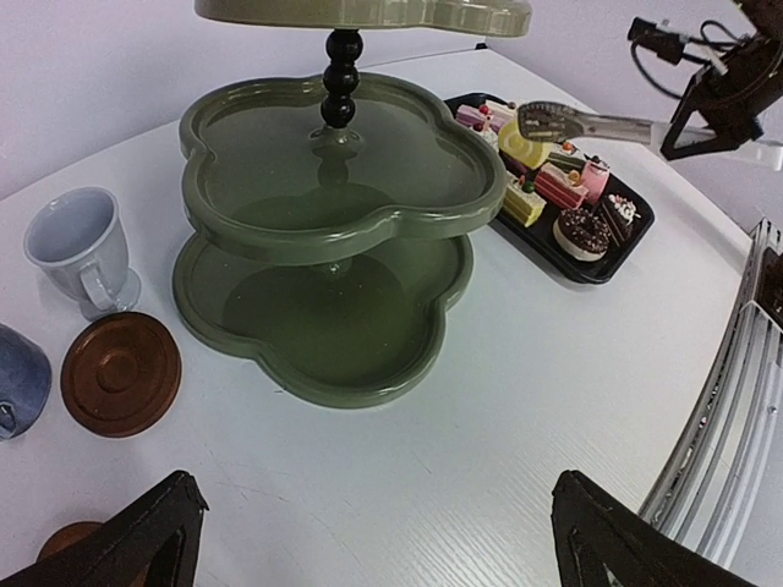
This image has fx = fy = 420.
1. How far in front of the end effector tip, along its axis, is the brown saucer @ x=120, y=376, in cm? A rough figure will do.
16
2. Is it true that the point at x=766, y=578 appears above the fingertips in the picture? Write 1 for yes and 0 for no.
0
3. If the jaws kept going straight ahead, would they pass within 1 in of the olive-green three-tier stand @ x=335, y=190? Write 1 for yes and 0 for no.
0
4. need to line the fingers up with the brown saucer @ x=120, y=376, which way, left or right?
left
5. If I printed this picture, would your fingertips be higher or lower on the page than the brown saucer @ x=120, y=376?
lower
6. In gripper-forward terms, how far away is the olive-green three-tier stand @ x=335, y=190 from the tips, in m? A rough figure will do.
0.19
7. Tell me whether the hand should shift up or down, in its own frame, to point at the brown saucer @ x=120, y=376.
down
